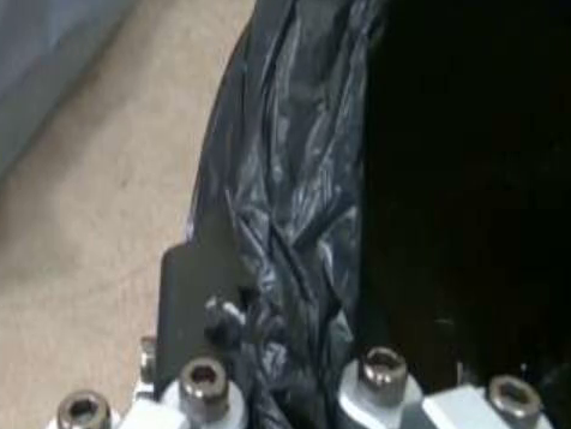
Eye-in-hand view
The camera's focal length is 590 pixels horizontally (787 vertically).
depth of the spot at [136, 210]
In centimeters, please.
=> 65.3 cm
Between the spot at [61, 138] and the spot at [34, 41], which is at greater depth?
=> the spot at [61, 138]
Give the depth of the spot at [191, 99] relative to the camera. In centimeters, please.
=> 76.7 cm
Say the depth of the spot at [325, 101]. In centimeters, please.
=> 11.4 cm
Camera-to-spot at [80, 137] range in centimeters?
=> 71.5 cm
Range to the spot at [276, 47] in centimeters?
=> 11.8 cm
Compute the norm of the vector from the spot at [61, 138] to the spot at [191, 99]. In centimeters, please.
=> 17.3 cm
